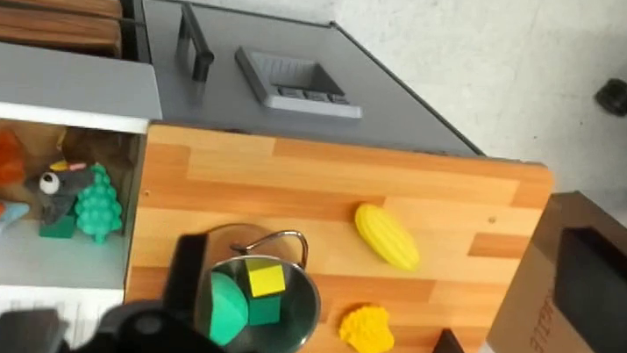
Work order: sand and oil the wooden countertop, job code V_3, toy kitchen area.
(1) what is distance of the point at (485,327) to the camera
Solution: approximately 71 cm
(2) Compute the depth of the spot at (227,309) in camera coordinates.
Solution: approximately 59 cm
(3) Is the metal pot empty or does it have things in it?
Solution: The metal pot has things in it.
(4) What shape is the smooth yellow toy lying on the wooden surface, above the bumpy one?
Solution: A long, rounded oval.
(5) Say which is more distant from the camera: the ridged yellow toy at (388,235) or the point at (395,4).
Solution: the point at (395,4)
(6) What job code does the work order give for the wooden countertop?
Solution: The job code for the wooden countertop is V_3.
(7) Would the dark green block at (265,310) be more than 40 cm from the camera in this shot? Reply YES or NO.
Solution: YES
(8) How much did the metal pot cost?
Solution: The photo can't tell.
